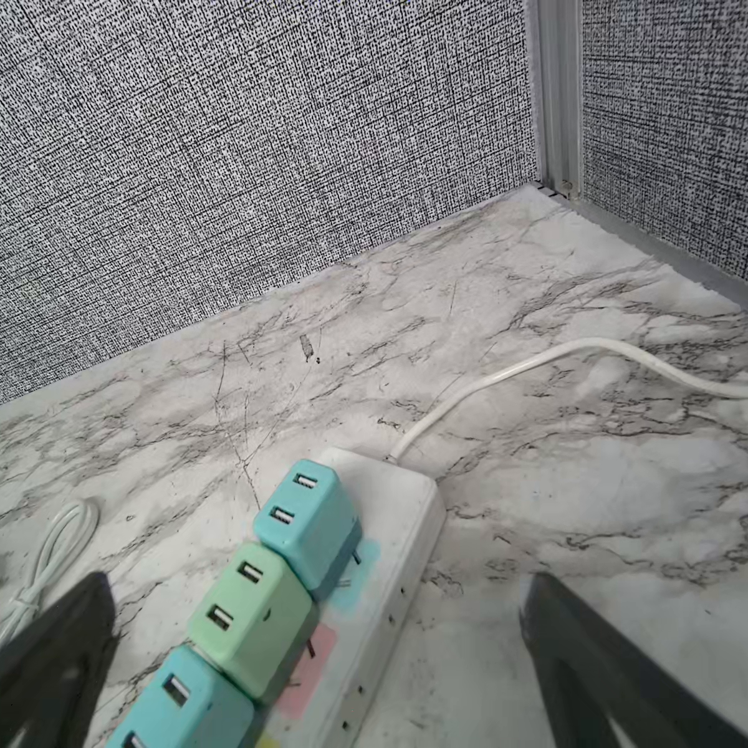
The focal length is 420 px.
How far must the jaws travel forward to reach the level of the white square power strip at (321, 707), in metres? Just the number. 0.031
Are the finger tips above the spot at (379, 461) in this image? no
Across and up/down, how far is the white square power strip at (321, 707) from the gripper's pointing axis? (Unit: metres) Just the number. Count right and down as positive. (-0.002, 0.104)
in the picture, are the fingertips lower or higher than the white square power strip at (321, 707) higher
